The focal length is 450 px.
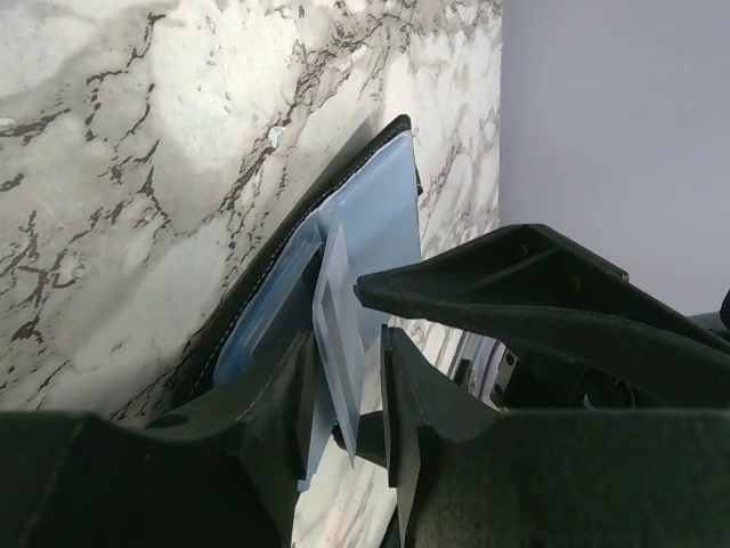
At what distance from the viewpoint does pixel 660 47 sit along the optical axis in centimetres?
42.0

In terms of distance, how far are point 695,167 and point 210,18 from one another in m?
0.529

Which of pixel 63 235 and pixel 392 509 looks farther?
pixel 392 509

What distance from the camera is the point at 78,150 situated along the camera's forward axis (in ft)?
0.310

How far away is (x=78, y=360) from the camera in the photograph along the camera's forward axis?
0.102 meters

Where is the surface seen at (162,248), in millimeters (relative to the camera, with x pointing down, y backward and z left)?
(-8, -118, 55)

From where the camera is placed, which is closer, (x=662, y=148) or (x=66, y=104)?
(x=66, y=104)

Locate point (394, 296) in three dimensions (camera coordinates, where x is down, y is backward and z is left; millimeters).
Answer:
(6, -164, -9)

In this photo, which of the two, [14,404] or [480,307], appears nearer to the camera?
[14,404]

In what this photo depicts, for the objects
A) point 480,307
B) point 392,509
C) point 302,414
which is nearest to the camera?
point 302,414

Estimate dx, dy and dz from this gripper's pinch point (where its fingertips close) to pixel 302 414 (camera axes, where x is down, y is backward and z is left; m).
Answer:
(0.021, 0.017, 0.013)

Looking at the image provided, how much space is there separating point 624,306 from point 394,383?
0.089 meters

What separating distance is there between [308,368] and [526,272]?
9.1 cm

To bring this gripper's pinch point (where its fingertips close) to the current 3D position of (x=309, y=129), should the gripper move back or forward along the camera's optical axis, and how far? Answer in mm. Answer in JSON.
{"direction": "forward", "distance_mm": 21}

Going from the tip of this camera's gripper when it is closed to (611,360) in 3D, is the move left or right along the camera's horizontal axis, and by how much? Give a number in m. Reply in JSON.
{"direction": "right", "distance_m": 0.083}

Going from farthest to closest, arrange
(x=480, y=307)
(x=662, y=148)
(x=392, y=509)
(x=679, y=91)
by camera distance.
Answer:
1. (x=662, y=148)
2. (x=679, y=91)
3. (x=392, y=509)
4. (x=480, y=307)

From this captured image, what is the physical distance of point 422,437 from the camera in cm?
6.9

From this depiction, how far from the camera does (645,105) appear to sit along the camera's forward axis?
0.456 metres

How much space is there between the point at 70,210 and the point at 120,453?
0.073 metres

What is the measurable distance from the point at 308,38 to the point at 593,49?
40.0 cm

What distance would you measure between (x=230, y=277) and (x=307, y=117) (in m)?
0.068

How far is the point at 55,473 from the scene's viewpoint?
0.035 meters

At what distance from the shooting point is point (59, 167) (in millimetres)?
92

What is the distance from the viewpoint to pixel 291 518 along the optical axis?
0.401 feet

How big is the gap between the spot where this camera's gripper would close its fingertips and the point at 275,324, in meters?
0.026

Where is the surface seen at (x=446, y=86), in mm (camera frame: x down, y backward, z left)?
(-134, -309, -54)

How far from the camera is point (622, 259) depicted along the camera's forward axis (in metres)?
0.574
